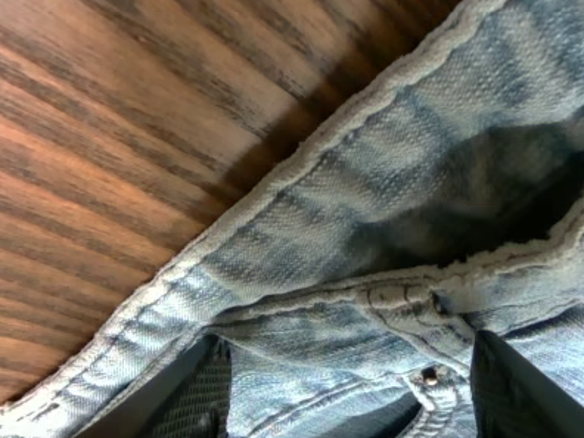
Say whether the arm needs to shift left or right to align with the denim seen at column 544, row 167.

Right.

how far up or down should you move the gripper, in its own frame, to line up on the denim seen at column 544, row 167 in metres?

0.040 m up.

